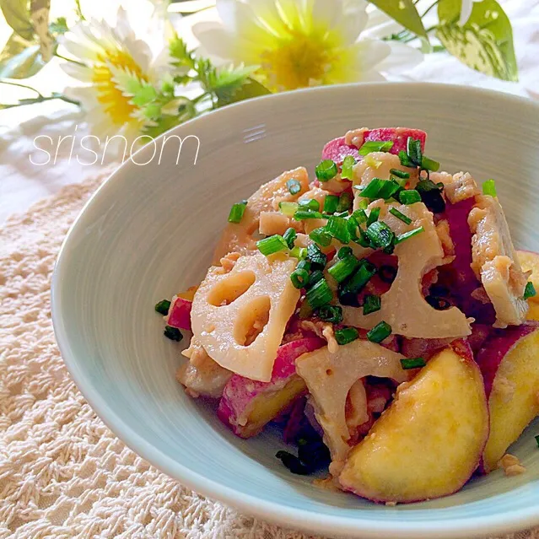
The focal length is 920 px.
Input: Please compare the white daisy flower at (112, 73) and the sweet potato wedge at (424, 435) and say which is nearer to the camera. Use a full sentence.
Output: Of the white daisy flower at (112, 73) and the sweet potato wedge at (424, 435), the lower depth value goes to the sweet potato wedge.
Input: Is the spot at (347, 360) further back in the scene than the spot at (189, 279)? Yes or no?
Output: No.
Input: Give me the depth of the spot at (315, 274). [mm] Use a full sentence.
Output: The camera depth at the spot at (315, 274) is 260 millimetres.
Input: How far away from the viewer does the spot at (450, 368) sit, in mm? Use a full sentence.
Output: The estimated depth of the spot at (450, 368) from the camera is 248 millimetres.
